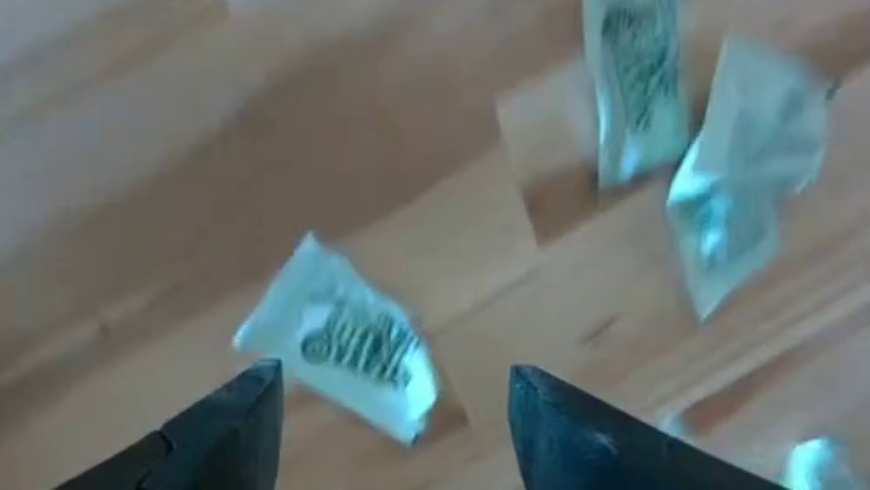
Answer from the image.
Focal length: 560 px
* **L/R of the thin packet at pixel (752, 162) w.r.t. gripper:** right
* **forward distance from fingertips along the tool axis to the thin packet at pixel (752, 162):** 6.9cm
